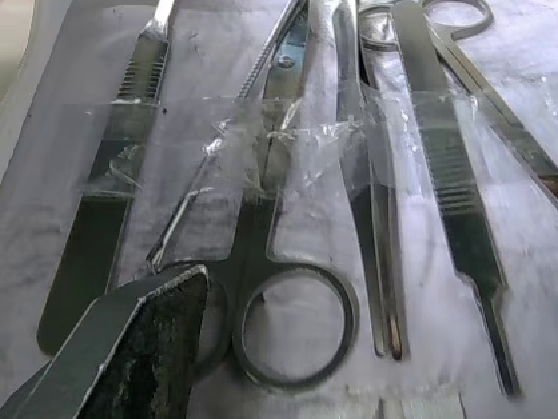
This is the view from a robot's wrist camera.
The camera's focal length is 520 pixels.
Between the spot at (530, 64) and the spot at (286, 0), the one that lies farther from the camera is the spot at (286, 0).
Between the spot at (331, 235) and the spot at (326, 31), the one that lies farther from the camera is the spot at (326, 31).
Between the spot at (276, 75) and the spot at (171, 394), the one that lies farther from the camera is the spot at (276, 75).
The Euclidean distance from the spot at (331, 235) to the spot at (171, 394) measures 45 millimetres.
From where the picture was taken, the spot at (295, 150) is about 121 millimetres away.
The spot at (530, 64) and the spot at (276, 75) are 68 millimetres apart.
